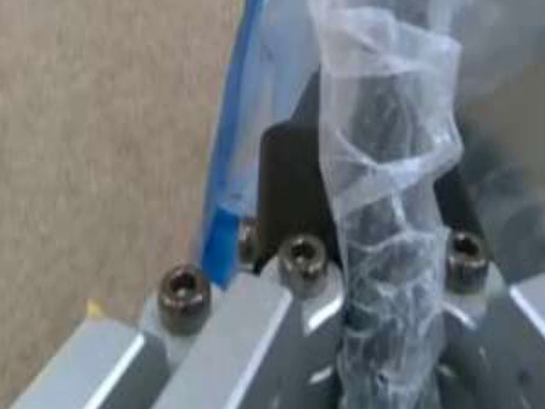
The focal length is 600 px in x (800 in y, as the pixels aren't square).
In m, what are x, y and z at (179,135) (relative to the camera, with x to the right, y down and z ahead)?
(-0.058, -0.033, 0.376)

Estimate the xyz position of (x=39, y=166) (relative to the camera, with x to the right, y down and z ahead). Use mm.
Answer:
(-142, -18, 368)

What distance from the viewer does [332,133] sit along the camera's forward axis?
10.8 centimetres

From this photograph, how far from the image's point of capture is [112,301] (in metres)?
0.354

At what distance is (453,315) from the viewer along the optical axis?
0.338 feet

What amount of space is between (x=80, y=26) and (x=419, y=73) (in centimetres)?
32.7

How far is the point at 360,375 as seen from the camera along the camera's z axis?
10.6 centimetres

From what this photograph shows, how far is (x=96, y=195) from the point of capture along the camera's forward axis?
36.7 centimetres

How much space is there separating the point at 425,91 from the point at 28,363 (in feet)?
0.995

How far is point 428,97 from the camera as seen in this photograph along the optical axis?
0.104 metres

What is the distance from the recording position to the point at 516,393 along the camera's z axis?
9.2 cm

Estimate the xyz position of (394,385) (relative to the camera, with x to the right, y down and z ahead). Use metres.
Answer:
(0.022, 0.023, 0.105)

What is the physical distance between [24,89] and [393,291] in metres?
0.331

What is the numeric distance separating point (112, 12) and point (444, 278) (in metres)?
0.329

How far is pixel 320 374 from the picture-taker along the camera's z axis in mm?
105

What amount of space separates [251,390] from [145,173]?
0.989 feet

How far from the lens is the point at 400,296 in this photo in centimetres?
10.6
